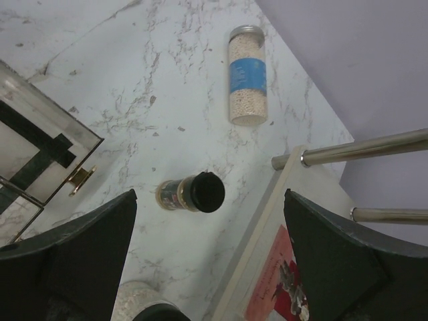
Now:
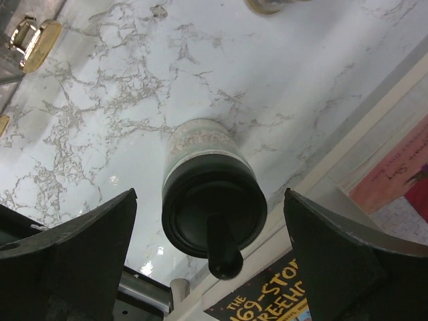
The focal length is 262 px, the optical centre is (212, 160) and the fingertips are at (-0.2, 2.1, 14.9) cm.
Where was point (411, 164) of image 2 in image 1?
[270, 286]
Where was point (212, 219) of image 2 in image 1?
out of view
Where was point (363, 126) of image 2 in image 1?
[239, 268]
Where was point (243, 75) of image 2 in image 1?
[161, 247]
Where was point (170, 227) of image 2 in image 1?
out of view
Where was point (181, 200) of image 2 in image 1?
out of view
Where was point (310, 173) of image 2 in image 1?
[216, 310]
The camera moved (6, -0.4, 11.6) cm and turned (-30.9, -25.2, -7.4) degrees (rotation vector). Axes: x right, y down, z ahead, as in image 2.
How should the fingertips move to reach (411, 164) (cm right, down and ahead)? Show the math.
In image 1: (270, 286)
Lens distortion: small, but the shift is too small to rely on once the turn is undone
Estimated depth ≈ 19.6 cm
Right of the camera ≈ 15.1 cm
Down from the camera ≈ 0.3 cm
From the fingertips = (right, down, depth) − fingertips = (15.1, 0.3, 19.6) − (-0.2, 2.1, 14.9) = (15.3, -1.8, 4.7) cm
Is that point where the fingertips would close? no
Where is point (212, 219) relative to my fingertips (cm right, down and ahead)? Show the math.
In image 1: out of view, so can't triangulate
Estimated depth ≈ 14.2 cm
Right of the camera = (x − centre x) × depth ÷ focal length = (212 − 212) × 14.2 ÷ 262 = 0.0 cm
Down from the camera = (y − centre y) × depth ÷ focal length = (219 − 160) × 14.2 ÷ 262 = 3.2 cm
From the fingertips = (right, down, depth) − fingertips = (0.0, 3.2, 14.2) − (-0.2, 2.1, 14.9) = (0.2, 1.1, -0.7) cm
Is that point where the fingertips would close? yes
